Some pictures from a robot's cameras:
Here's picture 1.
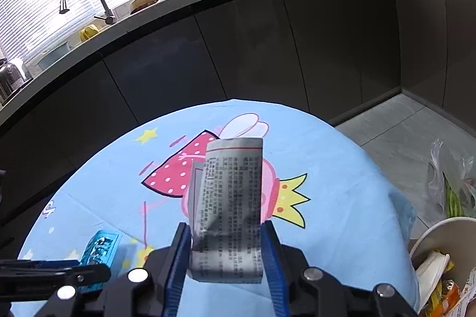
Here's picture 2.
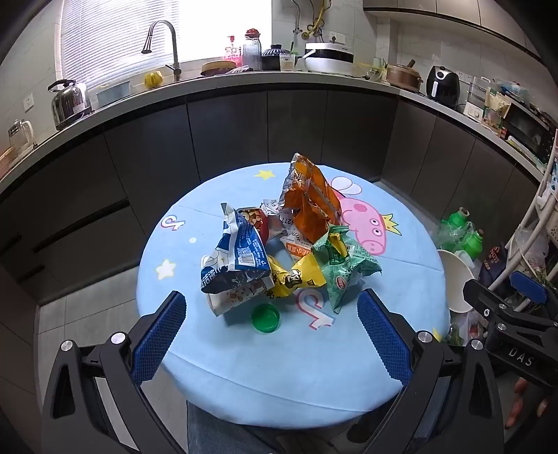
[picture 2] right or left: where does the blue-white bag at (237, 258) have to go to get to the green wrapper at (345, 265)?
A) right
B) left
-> A
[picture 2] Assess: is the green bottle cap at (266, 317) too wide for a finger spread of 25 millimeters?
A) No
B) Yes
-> B
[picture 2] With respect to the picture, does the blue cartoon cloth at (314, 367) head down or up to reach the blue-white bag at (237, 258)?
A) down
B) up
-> B
